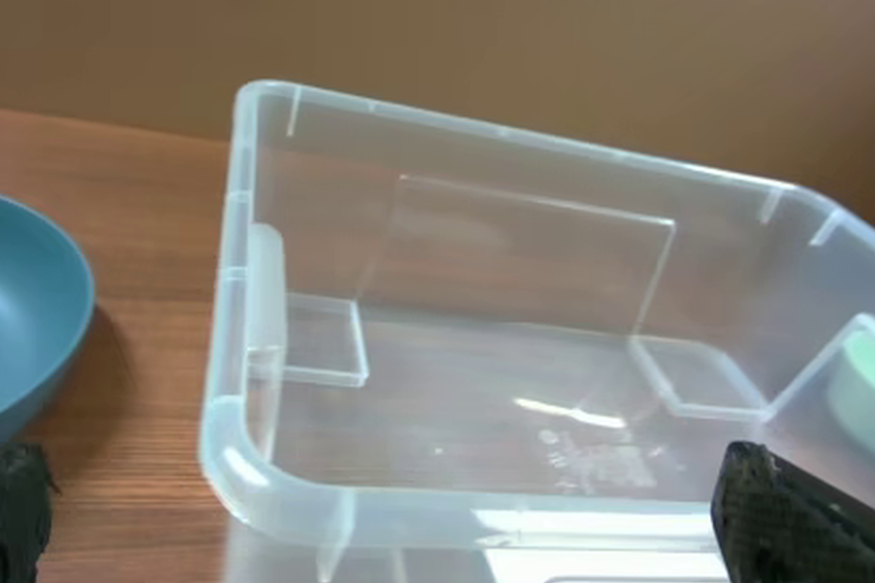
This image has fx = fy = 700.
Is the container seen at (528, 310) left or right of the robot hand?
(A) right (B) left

(A) right

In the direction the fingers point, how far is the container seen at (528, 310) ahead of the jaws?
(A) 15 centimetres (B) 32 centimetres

(B) 32 centimetres

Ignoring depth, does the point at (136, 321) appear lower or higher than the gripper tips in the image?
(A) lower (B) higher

(B) higher

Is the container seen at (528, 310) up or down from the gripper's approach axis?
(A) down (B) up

(A) down

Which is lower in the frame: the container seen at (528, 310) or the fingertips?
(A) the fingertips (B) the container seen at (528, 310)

(A) the fingertips

